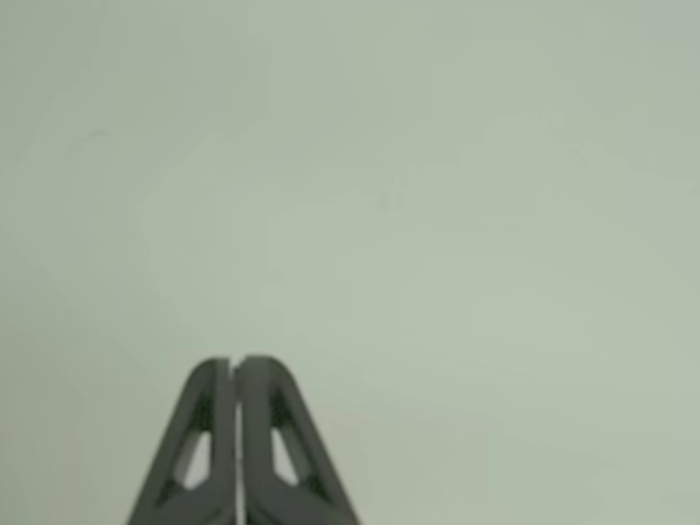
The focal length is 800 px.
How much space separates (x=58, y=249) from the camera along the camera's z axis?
0.66 metres

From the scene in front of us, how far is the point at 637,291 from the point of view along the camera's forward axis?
2.434 feet

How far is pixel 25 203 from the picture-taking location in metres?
0.64

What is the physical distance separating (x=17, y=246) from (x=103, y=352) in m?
0.13

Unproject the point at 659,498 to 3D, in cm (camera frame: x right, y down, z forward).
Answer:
(31.2, 24.1, 84.9)

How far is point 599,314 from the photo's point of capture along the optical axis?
2.455 feet

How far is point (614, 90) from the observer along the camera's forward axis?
66.3 centimetres

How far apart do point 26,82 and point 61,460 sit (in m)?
0.37

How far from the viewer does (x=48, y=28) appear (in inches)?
23.06

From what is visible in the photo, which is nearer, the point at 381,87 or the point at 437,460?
the point at 381,87

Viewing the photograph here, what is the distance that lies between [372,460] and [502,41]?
15.90 inches

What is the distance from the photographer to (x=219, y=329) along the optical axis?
0.71 meters

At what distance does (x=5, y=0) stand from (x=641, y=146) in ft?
1.67

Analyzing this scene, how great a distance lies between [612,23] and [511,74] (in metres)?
0.08

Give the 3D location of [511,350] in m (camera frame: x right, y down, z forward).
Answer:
(0.145, 0.082, 0.756)

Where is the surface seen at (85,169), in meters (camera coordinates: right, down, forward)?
(-0.215, -0.077, 0.635)

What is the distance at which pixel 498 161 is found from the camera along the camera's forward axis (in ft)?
2.22

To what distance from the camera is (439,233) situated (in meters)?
0.70

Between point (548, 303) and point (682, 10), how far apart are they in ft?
0.83
